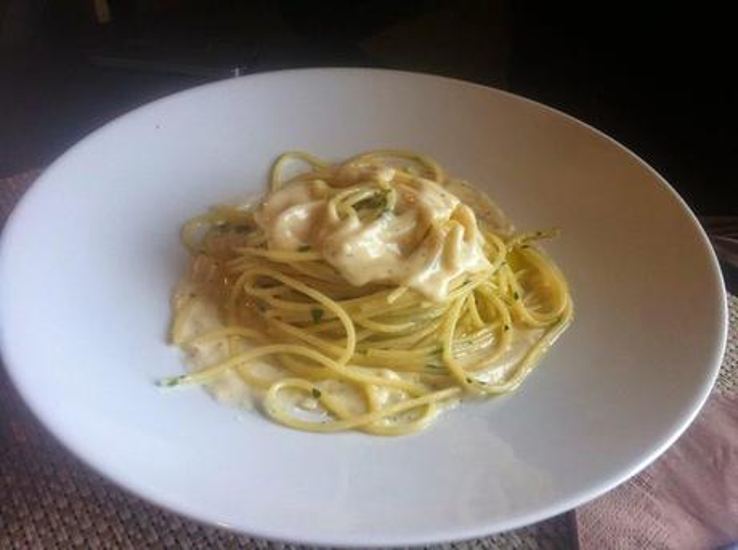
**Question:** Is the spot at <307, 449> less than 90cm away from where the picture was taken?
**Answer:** yes

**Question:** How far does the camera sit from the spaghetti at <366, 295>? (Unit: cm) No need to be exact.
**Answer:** Its depth is about 54cm.

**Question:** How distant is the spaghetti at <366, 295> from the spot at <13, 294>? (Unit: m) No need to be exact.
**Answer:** Around 0.13m, point to point.

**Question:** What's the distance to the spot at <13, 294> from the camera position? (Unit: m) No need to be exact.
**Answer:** Around 0.49m.

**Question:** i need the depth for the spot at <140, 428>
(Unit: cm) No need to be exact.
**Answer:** 46cm.

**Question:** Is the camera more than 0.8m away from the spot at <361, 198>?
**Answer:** no

